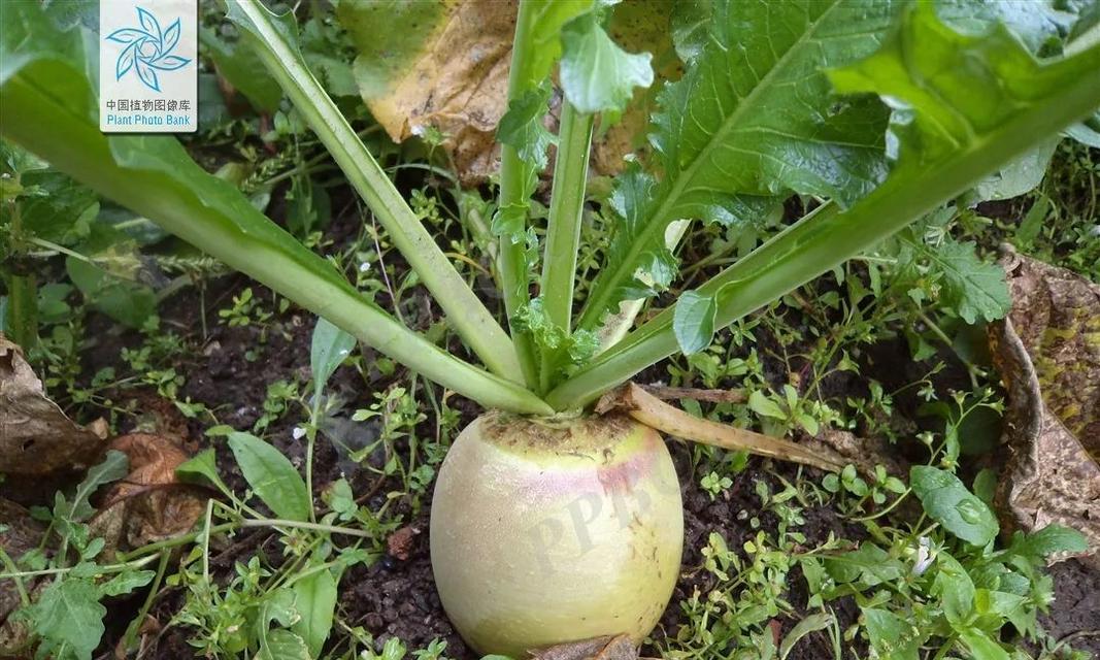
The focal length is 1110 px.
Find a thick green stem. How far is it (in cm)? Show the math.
Position in the image: (565, 225)
Opposite edges: (545, 390), (574, 108)
Size in the image = sqrt((574 - 545)^2 + (390 - 108)^2) = 283 px
Actual size ≈ 11.4 cm
Distance = focal length * actual size / size in the image = 1110 * 11.4 / 283 = 44.7 cm
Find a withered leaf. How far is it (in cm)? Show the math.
Position in the image: (148, 495)
Opposite edges: (130, 547), (169, 438)
Size in the image = sqrt((169 - 130)^2 + (547 - 438)^2) = 116 px
Actual size ≈ 5.4 cm
Distance = focal length * actual size / size in the image = 1110 * 5.4 / 116 = 51.7 cm
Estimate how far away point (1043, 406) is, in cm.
52.6
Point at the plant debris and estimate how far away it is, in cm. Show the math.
Position in the image: (712, 429)
Opposite edges: (601, 398), (842, 466)
Size in the image = sqrt((842 - 601)^2 + (466 - 398)^2) = 250 px
Actual size ≈ 11.0 cm
Distance = focal length * actual size / size in the image = 1110 * 11.0 / 250 = 48.8 cm
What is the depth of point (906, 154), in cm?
37.0
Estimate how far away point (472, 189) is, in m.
0.62
